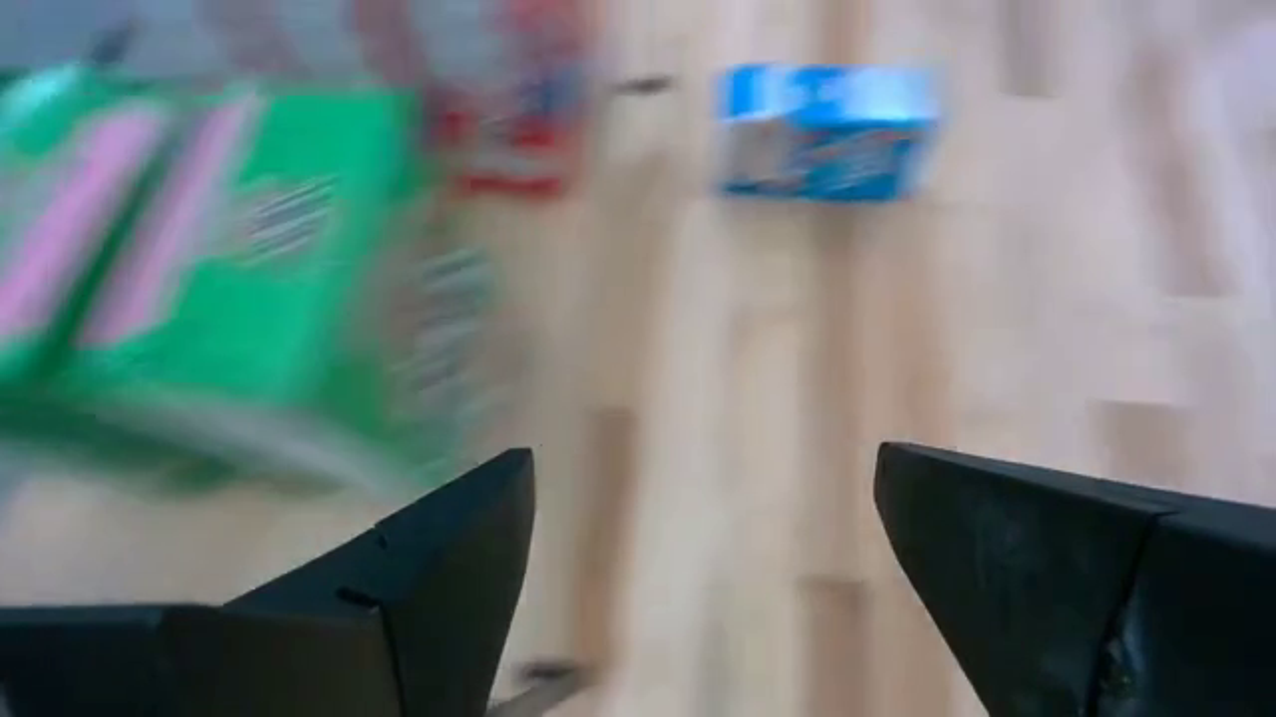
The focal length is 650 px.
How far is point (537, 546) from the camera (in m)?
0.365
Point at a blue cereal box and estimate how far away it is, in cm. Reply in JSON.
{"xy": [826, 126], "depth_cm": 37.6}
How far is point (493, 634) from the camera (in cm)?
8.6
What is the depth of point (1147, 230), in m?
0.415
